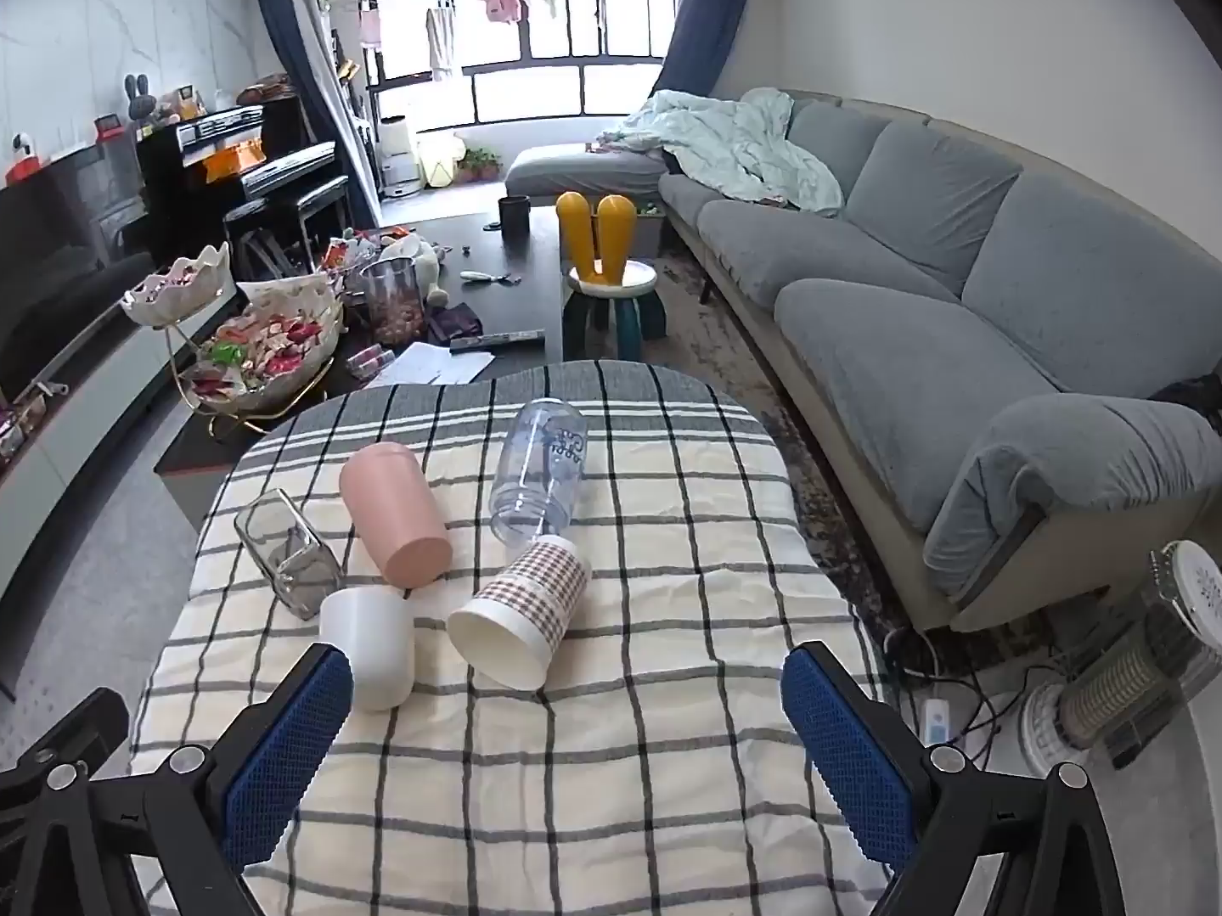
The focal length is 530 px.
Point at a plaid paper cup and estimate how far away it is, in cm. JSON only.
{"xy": [509, 633], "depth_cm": 30.1}
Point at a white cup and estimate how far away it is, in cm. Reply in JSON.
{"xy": [368, 621], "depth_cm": 31.3}
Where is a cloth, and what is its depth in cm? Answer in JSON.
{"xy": [481, 844], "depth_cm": 26.2}
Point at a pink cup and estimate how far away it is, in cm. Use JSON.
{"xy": [386, 495], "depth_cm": 38.9}
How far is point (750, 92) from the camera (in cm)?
214.2
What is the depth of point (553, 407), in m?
0.442
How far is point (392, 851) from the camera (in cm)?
25.5
